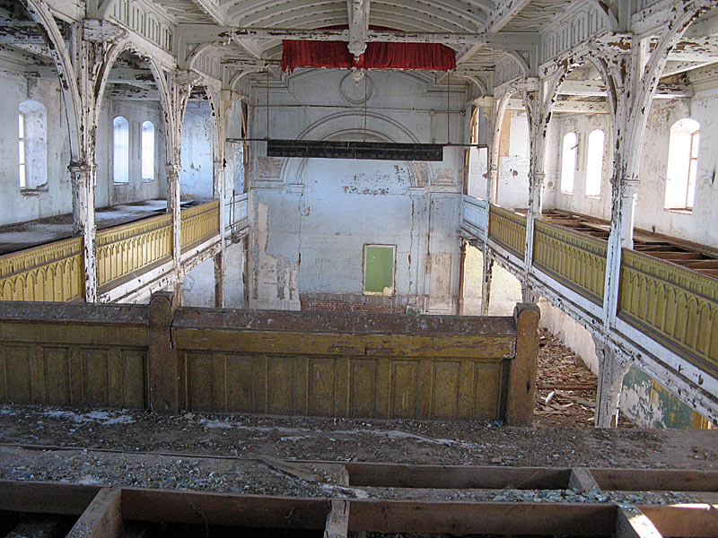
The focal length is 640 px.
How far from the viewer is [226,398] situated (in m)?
5.95

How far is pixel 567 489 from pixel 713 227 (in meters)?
11.8

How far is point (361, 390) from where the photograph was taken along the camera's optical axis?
19.3 ft

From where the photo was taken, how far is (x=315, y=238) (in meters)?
23.1

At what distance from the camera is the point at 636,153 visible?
9172mm

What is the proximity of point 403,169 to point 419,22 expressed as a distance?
23.7ft

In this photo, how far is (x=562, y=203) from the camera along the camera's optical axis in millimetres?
23438

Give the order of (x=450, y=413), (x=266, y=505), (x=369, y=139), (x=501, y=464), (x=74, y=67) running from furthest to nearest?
1. (x=369, y=139)
2. (x=74, y=67)
3. (x=450, y=413)
4. (x=501, y=464)
5. (x=266, y=505)

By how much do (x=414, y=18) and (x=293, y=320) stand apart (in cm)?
1158

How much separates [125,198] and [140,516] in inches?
740

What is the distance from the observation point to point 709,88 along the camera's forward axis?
14578 mm

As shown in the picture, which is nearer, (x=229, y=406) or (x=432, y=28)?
(x=229, y=406)

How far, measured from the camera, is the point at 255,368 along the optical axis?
5.90 metres

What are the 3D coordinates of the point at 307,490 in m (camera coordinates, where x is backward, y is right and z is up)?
(-4.34, -0.35, -1.50)

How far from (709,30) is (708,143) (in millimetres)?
4881

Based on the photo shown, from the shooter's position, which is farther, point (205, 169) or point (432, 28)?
point (205, 169)

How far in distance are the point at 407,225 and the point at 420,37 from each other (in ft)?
32.2

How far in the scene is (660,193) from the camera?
16.7m

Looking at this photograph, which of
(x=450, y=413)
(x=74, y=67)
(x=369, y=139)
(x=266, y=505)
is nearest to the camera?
(x=266, y=505)

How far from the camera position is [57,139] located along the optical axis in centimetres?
1731

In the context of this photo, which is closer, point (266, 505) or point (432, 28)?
point (266, 505)

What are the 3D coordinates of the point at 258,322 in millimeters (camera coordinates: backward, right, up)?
(-5770, -898, -479)

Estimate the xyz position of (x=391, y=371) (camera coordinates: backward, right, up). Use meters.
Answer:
(-5.84, 0.30, -0.93)
